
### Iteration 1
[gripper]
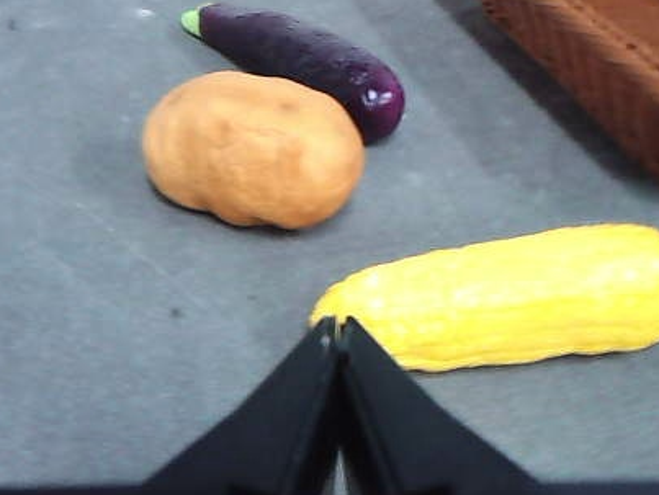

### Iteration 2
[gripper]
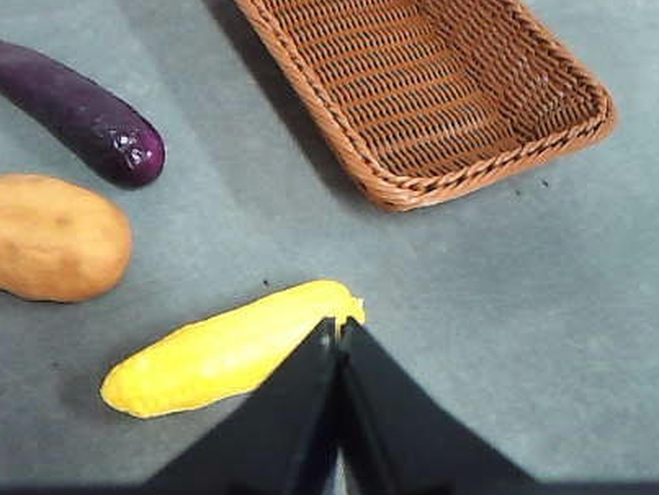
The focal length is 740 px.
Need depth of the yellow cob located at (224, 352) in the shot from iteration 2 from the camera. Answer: 36 cm
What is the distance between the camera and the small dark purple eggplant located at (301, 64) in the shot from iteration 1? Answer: 37 cm
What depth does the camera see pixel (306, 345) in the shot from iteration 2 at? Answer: 12 cm
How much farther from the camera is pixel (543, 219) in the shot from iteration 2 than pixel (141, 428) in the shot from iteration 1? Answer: 27 cm
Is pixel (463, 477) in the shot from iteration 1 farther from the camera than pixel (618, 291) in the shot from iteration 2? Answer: no
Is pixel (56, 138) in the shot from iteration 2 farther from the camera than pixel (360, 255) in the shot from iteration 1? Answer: yes
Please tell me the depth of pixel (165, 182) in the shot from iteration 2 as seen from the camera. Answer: 46 cm
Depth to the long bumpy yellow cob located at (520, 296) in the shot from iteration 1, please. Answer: 24 cm
